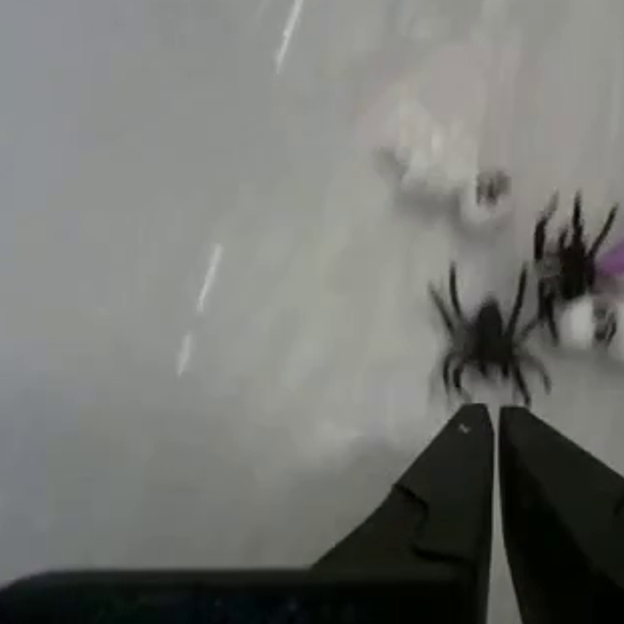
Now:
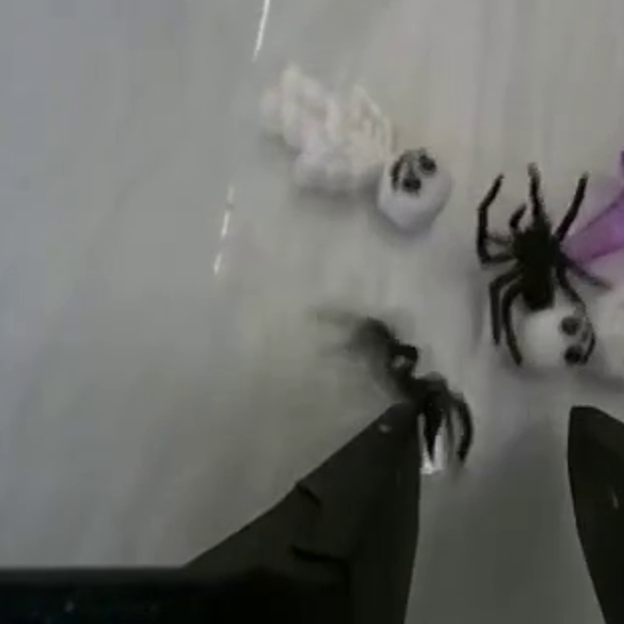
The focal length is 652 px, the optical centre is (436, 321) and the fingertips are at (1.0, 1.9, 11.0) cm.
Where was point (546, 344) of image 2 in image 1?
[580, 325]
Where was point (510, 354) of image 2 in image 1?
[550, 336]
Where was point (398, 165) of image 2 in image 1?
[481, 184]
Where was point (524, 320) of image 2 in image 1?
[562, 310]
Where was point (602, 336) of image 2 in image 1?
[620, 326]
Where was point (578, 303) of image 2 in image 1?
[604, 301]
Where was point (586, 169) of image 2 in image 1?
[617, 201]
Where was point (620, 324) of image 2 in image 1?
out of view
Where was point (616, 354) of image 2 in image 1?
out of view
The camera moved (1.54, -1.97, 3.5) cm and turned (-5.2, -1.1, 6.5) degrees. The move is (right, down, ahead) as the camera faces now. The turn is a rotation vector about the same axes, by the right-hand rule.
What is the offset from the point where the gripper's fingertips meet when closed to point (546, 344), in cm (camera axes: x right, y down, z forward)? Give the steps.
In image 1: (580, 325)
Lens distortion: small
Without the rotation = (580, 325) rotated by (5.2, 1.1, -6.5) degrees = (590, 248)
Disparity in y = 248 - 344 = -96 px
Pixels from centre = 248 - 321 = -73 px
Depth = (focal length * move down - pixels from centre * move ahead) / disparity = (652 * (-1.97) - (-73) * 3.5) / (-96) = (-1284.44 - (-255.5)) / (-96) = -1028.94 / (-96) = 10.7 cm
Right of the camera = (x - centre x) * depth / focal length = (546 - 436) * 10.7 / 652 = 1.8 cm
Down from the camera = (y - centre y) * depth / focal length = (344 - 321) * 10.7 / 652 = 0.4 cm
From the fingertips = (right, down, depth) - fingertips = (1.8, 0.4, 10.7) - (1.0, 1.9, 11.0) = (0.8, -1.5, -0.3) cm
Between the fingers? maybe
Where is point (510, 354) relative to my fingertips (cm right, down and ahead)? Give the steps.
In image 1: (550, 336)
Lens distortion: small
Without the rotation = (550, 336) rotated by (5.2, 1.1, -6.5) degrees = (561, 263)
Disparity in y = 263 - 354 = -91 px
Pixels from centre = 263 - 321 = -58 px
Depth = (focal length * move down - pixels from centre * move ahead) / disparity = (652 * (-1.97) - (-58) * 3.5) / (-91) = (-1284.44 - (-203)) / (-91) = -1081.44 / (-91) = 11.9 cm
Right of the camera = (x - centre x) * depth / focal length = (510 - 436) * 11.9 / 652 = 1.4 cm
Down from the camera = (y - centre y) * depth / focal length = (354 - 321) * 11.9 / 652 = 0.6 cm
From the fingertips = (right, down, depth) - fingertips = (1.4, 0.6, 11.9) - (1.0, 1.9, 11.0) = (0.4, -1.3, 0.9) cm
Between the fingers? maybe
